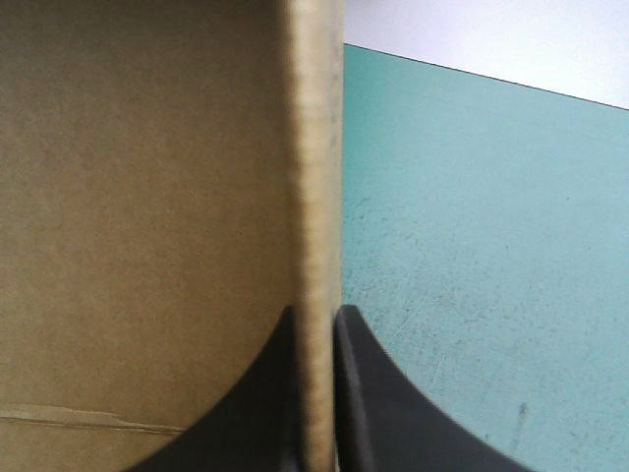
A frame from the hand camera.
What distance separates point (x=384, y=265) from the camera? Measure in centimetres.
About 47.0 centimeters
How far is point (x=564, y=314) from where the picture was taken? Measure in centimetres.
About 43.6 centimeters
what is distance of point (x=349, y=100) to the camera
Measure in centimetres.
About 58.1 centimeters
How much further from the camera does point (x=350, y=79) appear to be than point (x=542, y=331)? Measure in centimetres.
About 16.9 centimeters
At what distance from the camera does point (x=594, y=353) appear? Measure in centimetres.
About 41.8 centimeters
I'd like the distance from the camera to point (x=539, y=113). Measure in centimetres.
About 55.8 centimeters
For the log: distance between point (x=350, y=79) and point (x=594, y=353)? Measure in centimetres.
About 38.9 centimeters
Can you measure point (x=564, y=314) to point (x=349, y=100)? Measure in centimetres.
About 32.2 centimeters
